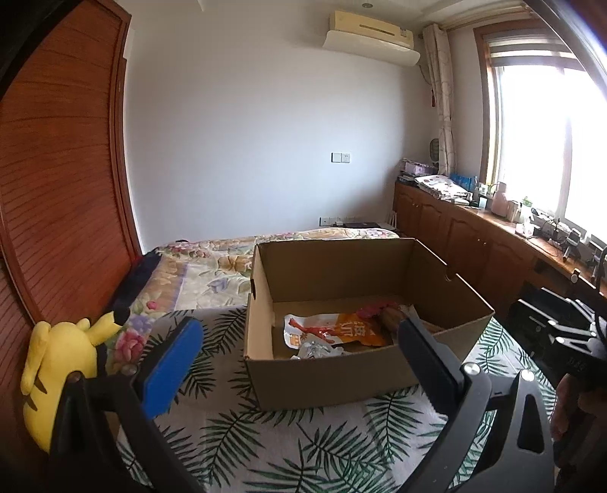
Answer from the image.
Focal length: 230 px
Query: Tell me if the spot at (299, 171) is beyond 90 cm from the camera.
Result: Yes
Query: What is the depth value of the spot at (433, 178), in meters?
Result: ~1.680 m
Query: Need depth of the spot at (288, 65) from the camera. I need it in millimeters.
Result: ~1489 mm
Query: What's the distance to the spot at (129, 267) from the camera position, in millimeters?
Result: ~938 mm
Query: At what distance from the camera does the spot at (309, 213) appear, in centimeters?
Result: ~214.9 cm
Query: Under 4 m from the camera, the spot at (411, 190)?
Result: Yes
